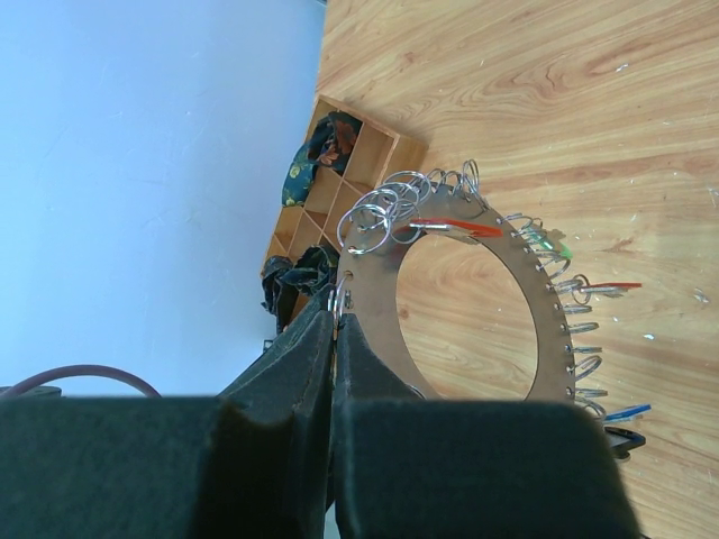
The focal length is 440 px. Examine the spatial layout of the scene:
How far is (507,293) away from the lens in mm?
421

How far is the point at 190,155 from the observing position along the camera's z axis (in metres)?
0.782

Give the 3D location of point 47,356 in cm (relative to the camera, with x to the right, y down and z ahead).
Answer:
(-49.0, 14.3, 68.7)

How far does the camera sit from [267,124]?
855 mm

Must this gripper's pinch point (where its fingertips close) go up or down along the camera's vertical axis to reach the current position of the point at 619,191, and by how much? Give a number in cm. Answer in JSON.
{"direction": "up", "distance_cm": 7.9}

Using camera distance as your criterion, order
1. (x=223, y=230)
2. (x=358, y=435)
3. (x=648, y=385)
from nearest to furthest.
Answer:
(x=358, y=435), (x=648, y=385), (x=223, y=230)

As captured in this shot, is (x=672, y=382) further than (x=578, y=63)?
No

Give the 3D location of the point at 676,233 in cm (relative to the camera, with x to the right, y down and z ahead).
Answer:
(22.8, -2.4, 30.8)

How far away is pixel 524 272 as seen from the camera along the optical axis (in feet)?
0.709

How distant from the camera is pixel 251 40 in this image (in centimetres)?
82.8

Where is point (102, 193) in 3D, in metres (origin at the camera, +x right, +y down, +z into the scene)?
(-0.417, -0.120, 0.713)

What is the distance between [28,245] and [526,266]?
0.741 metres

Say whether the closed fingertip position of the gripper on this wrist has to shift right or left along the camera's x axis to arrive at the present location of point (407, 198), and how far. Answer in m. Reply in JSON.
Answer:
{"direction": "right", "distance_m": 0.029}

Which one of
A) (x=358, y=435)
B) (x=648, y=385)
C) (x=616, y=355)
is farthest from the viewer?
(x=616, y=355)

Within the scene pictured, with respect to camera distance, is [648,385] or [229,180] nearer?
[648,385]

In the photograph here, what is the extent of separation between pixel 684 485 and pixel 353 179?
1.578 ft

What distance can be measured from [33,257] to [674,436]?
819 mm

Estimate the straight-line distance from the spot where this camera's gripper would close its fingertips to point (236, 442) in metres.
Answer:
0.111

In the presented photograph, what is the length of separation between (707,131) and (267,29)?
0.777 meters

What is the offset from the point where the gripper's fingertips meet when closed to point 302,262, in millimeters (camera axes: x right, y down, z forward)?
(-69, -26, 475)

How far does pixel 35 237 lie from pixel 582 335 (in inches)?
29.80

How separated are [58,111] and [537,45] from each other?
2.263 ft

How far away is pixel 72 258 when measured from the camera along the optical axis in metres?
0.697

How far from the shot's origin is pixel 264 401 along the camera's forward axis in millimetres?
76

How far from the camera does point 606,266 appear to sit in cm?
34.6

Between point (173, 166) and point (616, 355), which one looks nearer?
point (616, 355)

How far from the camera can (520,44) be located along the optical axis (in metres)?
0.445
